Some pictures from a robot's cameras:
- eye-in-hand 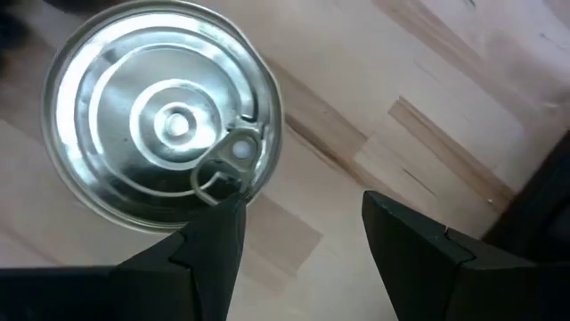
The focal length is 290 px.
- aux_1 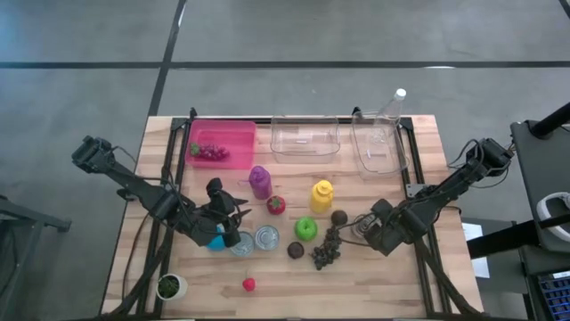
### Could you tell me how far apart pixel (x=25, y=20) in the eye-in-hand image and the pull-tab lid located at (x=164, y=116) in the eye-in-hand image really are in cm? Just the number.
7.7

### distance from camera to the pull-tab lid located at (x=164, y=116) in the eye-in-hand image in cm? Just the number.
14.3

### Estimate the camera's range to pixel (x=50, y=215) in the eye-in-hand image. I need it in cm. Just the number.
14.9

